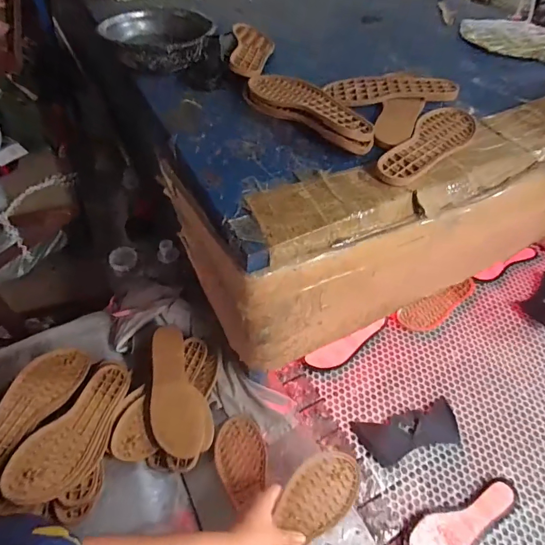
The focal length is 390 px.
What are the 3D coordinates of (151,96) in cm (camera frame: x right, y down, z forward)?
(-21.6, -31.5, 70.8)

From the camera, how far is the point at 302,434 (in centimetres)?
73.3

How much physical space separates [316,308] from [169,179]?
32.5cm

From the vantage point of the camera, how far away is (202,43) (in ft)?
2.451

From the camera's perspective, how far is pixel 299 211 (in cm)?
53.0

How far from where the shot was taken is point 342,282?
2.014 feet

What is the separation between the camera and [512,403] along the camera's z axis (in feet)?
2.658

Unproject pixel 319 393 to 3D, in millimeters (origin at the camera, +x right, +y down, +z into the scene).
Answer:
(98, 252, 812)

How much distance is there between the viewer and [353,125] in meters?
0.614

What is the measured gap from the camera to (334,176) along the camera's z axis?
581 millimetres

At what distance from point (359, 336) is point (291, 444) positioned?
0.289 meters

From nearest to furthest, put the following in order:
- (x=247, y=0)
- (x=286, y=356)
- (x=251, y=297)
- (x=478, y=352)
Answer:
(x=251, y=297) < (x=286, y=356) < (x=478, y=352) < (x=247, y=0)

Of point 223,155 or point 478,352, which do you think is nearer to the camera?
point 223,155

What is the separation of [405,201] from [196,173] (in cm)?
30.5

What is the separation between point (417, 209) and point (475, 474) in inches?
20.49

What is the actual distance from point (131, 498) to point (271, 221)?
1.694 ft

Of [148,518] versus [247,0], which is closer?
[148,518]

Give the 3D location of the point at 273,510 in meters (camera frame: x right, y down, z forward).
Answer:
(0.001, 0.340, 0.555)

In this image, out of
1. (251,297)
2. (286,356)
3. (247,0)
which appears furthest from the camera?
(247,0)

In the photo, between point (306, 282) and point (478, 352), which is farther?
point (478, 352)

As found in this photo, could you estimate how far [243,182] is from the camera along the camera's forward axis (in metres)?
0.569

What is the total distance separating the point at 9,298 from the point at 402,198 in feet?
3.334

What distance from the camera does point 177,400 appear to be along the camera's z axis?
69.3cm
